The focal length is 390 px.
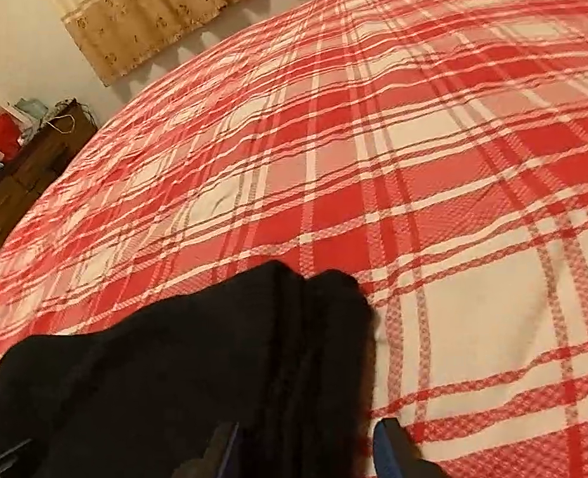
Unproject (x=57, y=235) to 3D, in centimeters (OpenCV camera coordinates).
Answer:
(-37.5, -2.5, 54.3)

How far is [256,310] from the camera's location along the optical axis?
154 mm

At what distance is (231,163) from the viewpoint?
34.7cm

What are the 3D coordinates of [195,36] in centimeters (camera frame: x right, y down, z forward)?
(-61.7, -133.1, 221.3)

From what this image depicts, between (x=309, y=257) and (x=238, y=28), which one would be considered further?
(x=238, y=28)

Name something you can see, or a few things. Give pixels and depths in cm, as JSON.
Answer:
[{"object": "pants", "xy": [188, 398], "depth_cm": 14.1}, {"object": "dark dresser", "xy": [11, 186], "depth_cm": 177.5}]

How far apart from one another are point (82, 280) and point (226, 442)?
1.088ft

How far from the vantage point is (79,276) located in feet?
1.210

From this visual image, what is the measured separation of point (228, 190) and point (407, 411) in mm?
235

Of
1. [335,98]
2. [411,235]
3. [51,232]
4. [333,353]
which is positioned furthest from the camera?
[51,232]

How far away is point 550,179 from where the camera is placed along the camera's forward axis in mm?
155

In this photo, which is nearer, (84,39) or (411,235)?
(411,235)

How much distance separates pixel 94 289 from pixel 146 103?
80.5 cm

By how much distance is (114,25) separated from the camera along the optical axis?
6.821 ft

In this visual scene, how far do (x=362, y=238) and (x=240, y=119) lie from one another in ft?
0.949

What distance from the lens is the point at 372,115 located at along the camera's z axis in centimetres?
28.5

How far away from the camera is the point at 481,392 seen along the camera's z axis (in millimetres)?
107

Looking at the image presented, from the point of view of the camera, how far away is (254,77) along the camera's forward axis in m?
0.551
